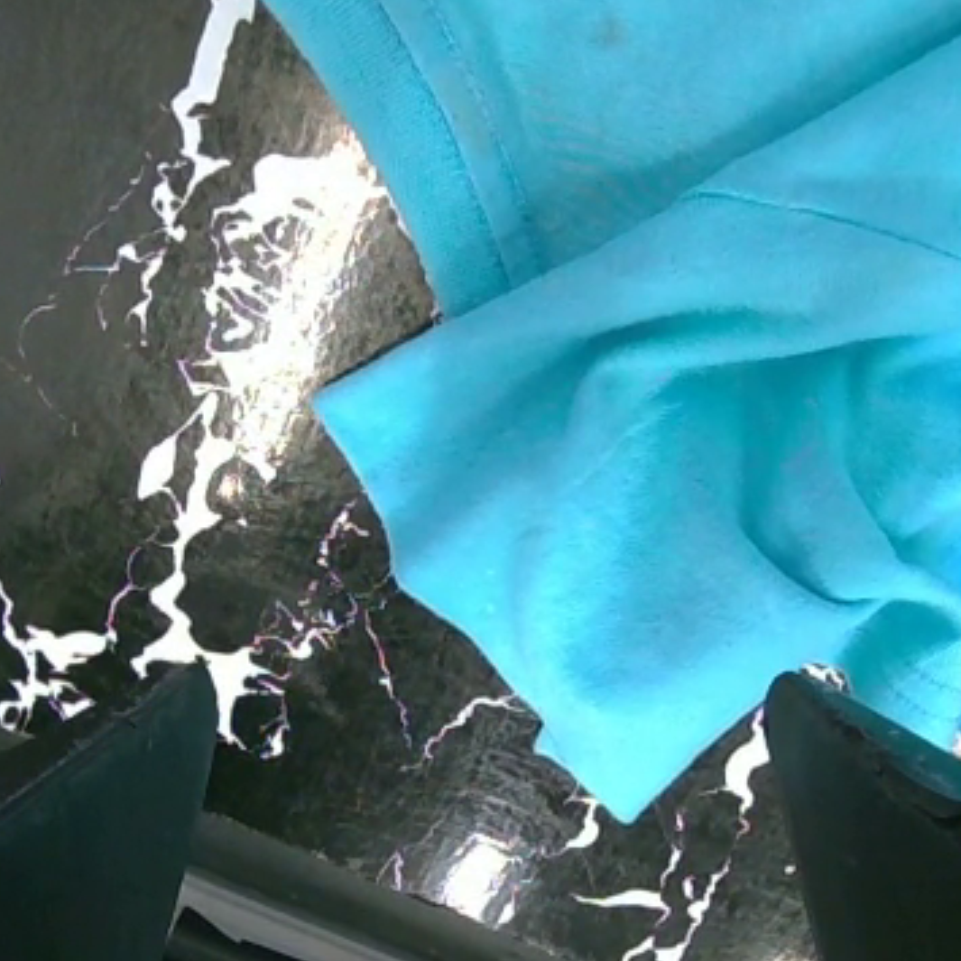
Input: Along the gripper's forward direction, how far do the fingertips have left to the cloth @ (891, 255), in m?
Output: 0.068 m
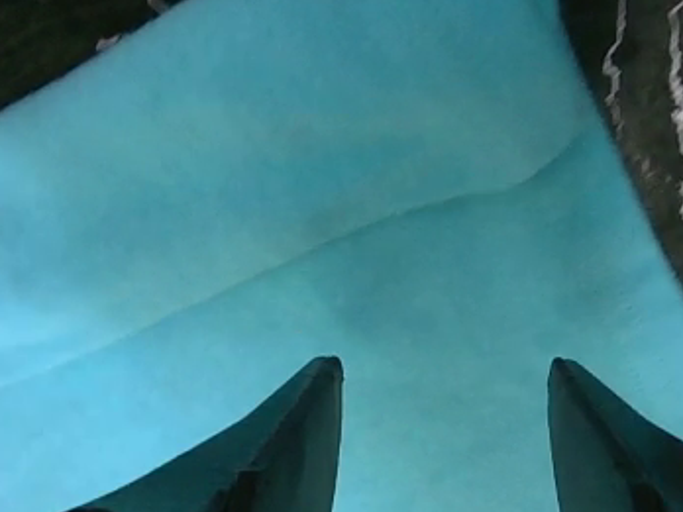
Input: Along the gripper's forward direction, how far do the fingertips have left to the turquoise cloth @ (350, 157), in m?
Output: 0.030 m
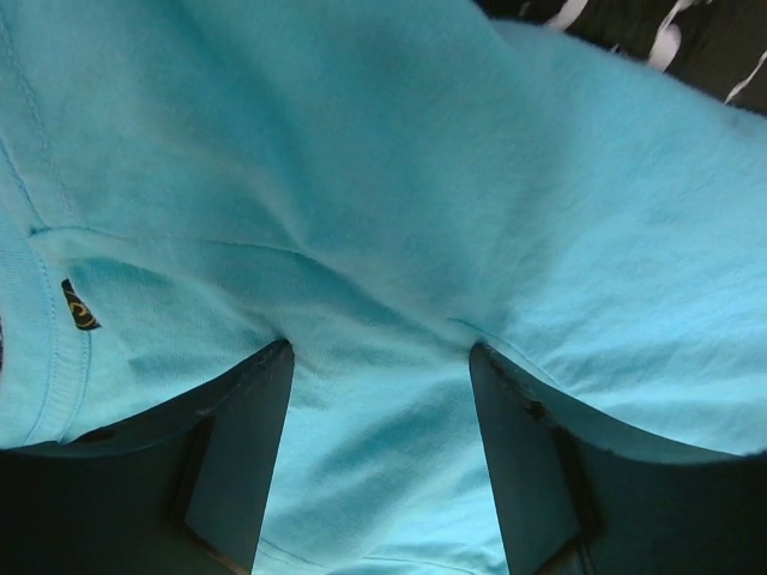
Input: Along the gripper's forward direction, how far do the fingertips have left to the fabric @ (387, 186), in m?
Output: 0.015 m
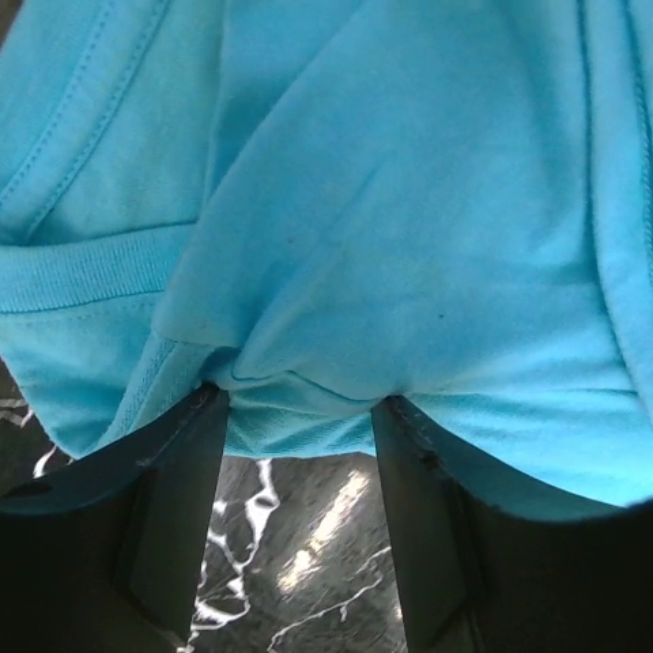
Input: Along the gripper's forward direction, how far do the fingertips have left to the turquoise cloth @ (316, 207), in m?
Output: 0.016 m
